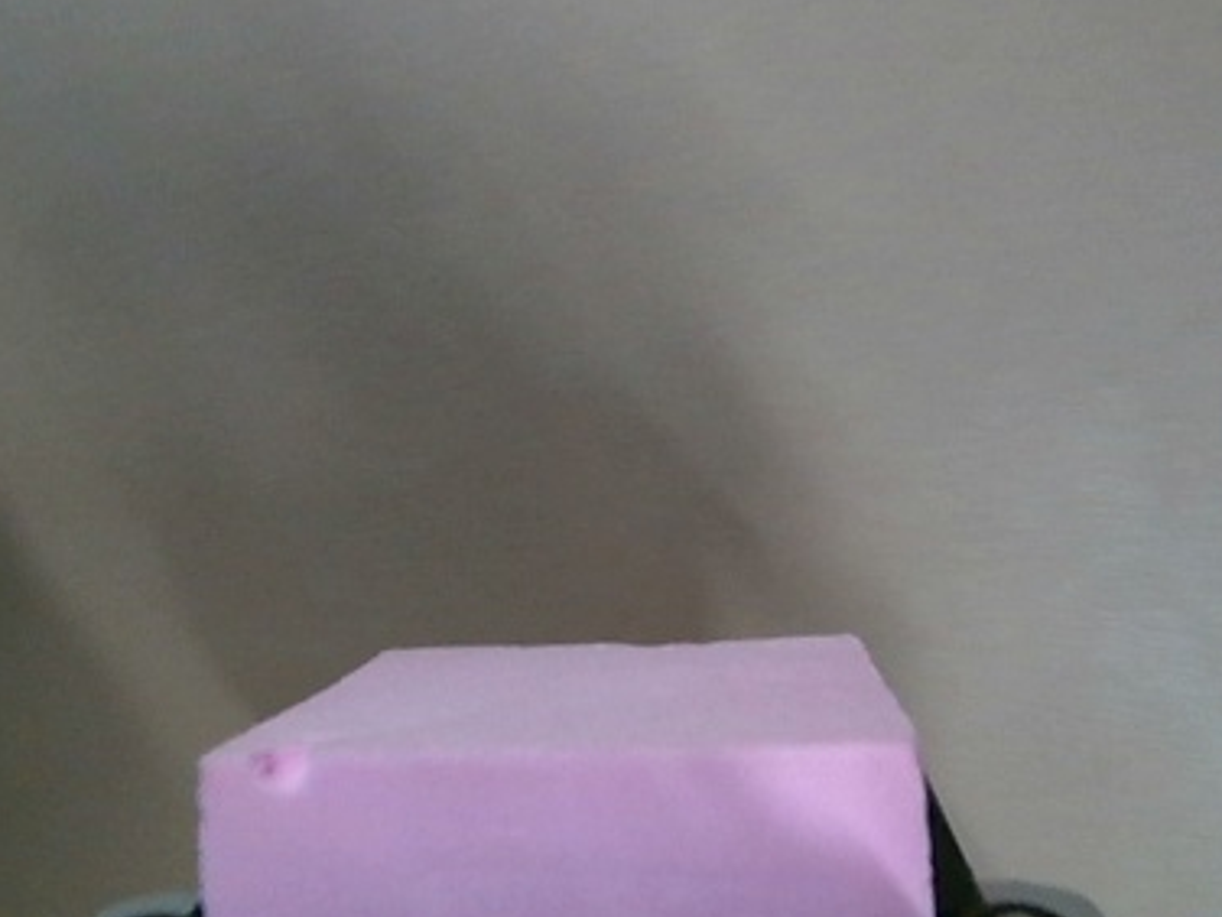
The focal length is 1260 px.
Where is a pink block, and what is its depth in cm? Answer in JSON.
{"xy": [521, 882], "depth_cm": 10.5}
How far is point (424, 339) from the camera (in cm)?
21.6
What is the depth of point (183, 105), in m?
0.221
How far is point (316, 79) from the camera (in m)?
0.219
